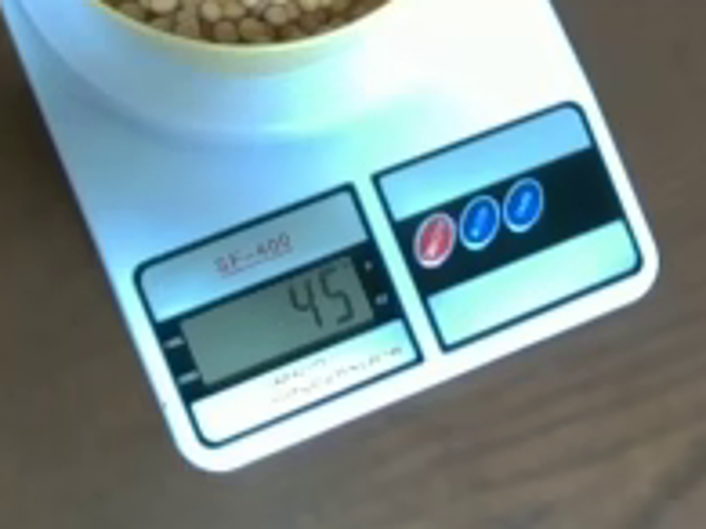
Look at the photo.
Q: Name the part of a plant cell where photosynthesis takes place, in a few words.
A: The chloroplast
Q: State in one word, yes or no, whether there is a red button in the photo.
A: Yes
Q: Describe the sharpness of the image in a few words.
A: Soft and somewhat blurry
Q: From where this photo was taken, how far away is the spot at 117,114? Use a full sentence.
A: The distance between the camera and the spot at 117,114 comes out to 332 millimetres.
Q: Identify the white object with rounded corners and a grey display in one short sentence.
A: It is a digital kitchen scale.
